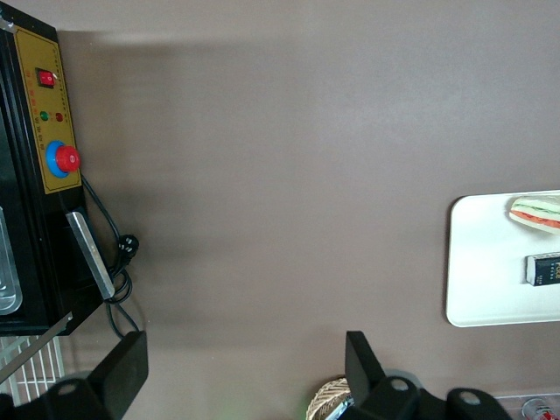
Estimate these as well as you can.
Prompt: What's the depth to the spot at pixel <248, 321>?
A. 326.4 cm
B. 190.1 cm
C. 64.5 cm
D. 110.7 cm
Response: C

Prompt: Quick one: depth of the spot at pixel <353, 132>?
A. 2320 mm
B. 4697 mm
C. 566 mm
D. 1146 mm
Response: C

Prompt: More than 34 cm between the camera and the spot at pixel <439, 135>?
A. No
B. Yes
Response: B

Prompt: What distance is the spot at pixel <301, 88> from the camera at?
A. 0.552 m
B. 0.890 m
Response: A

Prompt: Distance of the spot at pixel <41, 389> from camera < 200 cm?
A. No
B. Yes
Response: B

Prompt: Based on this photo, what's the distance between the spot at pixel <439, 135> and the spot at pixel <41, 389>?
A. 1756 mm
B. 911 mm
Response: B

